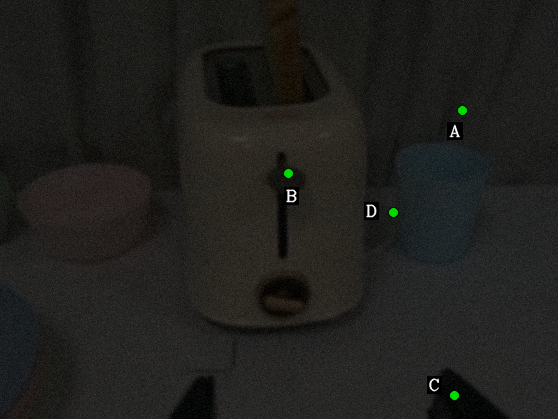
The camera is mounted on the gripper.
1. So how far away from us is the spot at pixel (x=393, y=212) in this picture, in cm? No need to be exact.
67 cm
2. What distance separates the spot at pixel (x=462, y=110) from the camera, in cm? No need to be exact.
66 cm
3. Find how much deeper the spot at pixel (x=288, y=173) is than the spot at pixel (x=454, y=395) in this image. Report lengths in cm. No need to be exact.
35 cm
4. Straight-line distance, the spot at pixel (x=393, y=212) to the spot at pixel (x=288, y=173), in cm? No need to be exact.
25 cm
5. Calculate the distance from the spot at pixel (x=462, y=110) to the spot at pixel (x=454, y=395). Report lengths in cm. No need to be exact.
60 cm
